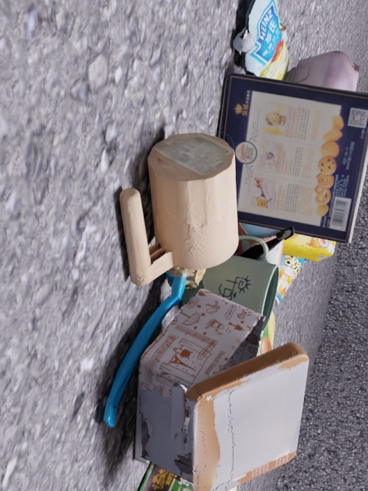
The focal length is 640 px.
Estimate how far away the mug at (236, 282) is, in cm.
78.4
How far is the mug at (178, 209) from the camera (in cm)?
59.6
